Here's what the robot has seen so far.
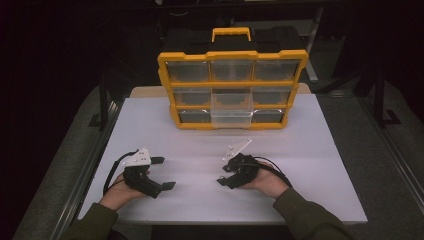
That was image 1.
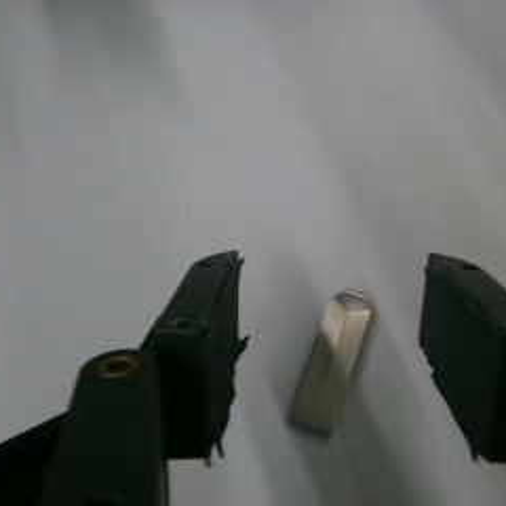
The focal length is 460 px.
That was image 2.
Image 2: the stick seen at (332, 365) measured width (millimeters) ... 12
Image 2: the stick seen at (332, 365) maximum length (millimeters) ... 39
